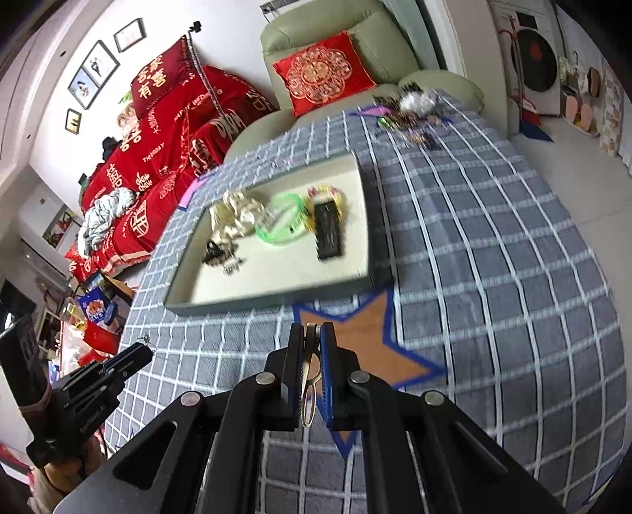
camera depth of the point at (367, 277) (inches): 7.9
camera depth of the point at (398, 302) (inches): 8.1
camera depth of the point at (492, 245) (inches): 7.4
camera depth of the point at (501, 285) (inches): 6.6
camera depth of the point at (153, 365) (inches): 12.0
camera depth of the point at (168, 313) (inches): 13.8
